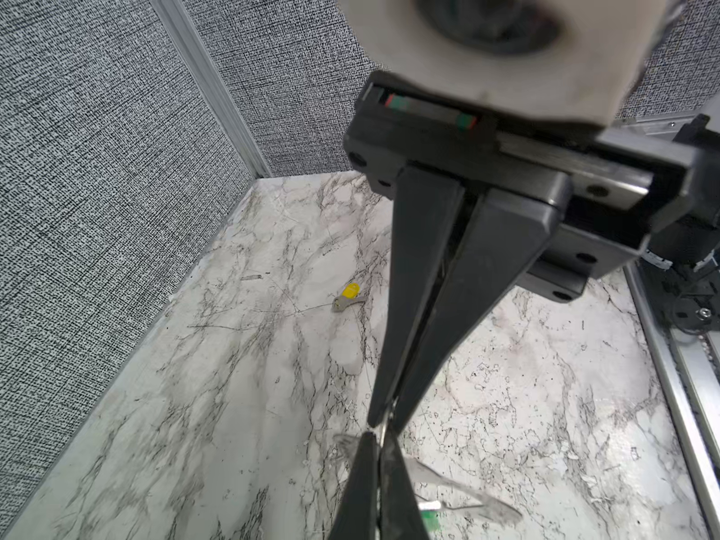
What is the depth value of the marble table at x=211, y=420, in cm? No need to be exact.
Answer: 39cm.
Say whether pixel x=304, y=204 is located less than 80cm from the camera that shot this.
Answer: Yes.
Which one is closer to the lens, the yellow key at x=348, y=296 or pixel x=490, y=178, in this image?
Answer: Pixel x=490, y=178.
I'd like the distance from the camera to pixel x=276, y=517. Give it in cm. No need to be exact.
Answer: 30cm.
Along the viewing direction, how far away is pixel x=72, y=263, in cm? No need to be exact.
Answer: 48cm.
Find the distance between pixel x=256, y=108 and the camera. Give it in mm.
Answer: 708mm.
